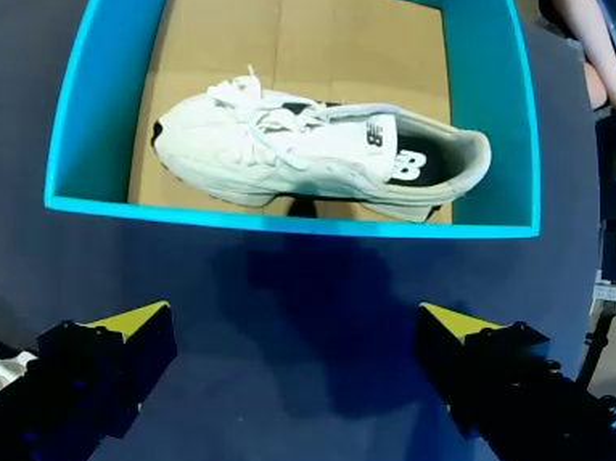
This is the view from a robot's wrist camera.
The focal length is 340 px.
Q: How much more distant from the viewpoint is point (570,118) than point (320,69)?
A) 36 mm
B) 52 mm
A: B
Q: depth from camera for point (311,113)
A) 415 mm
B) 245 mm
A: B
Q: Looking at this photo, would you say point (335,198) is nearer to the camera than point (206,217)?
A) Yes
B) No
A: B
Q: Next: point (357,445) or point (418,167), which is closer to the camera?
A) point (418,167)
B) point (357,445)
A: A
